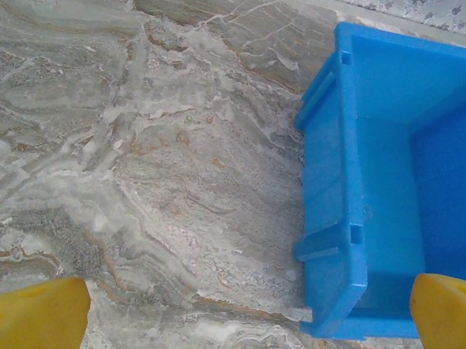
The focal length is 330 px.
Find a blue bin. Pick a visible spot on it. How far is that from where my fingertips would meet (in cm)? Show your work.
Where the fingertips would meet: pixel (248, 294), depth ≈ 9.3 cm
Blue bin: pixel (400, 115), depth ≈ 35.7 cm
Forward = object depth - fingertip depth = 35.7 - 9.3 = 26.4 cm
Right of the fingertips ≈ 17.2 cm
Down from the fingertips ≈ -9.7 cm
Distance = √(forward² + right² + down²) = √(26.4² + 17.2² + (-9.7)²) = 33.0 cm
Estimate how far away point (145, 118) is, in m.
0.32
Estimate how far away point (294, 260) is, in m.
0.30
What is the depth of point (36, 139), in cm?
29.6
